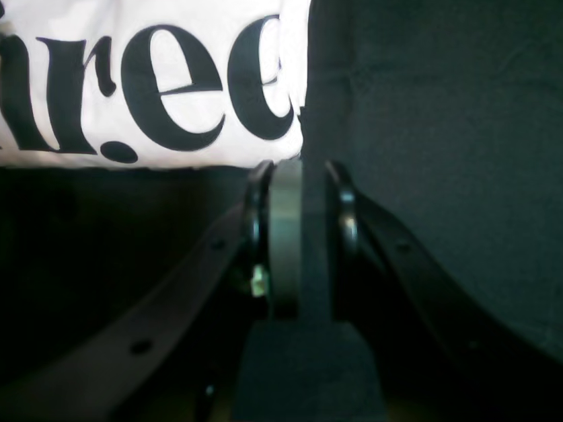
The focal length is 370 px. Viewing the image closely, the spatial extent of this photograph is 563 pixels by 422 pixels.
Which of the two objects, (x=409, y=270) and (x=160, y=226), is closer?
(x=409, y=270)

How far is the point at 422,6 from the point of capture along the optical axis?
0.202 m

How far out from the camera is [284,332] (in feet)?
0.744

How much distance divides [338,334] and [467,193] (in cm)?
11.7

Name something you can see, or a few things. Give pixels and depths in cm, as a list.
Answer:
- T-shirt (99, 15): 19.9 cm

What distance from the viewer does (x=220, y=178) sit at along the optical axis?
0.215 m

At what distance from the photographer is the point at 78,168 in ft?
0.704

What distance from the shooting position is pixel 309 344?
22.7 centimetres

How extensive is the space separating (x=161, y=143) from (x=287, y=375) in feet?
0.519

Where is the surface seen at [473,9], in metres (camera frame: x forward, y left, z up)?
(0.201, -0.108, 0.114)

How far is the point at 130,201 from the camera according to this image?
8.56 inches

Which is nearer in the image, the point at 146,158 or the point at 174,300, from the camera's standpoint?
the point at 174,300

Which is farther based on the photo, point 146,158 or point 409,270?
point 146,158

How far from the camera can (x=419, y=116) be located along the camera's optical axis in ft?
0.686

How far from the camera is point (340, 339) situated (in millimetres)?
227

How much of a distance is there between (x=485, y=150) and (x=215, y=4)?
17.2 centimetres

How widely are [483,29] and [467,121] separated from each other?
0.051m

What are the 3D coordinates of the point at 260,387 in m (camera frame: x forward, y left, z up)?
(0.231, 0.013, -0.111)
